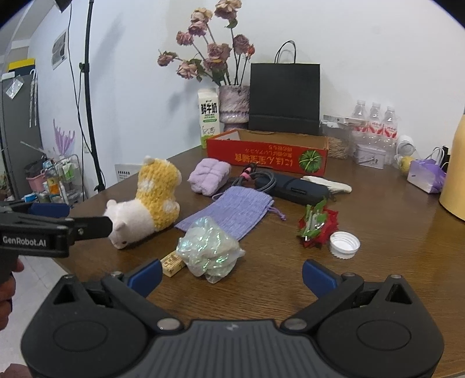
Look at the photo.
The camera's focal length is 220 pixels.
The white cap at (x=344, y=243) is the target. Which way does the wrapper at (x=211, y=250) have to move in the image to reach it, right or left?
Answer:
right
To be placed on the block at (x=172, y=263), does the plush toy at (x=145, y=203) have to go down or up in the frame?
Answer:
down
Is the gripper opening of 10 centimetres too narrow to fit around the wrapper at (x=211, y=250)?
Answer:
no
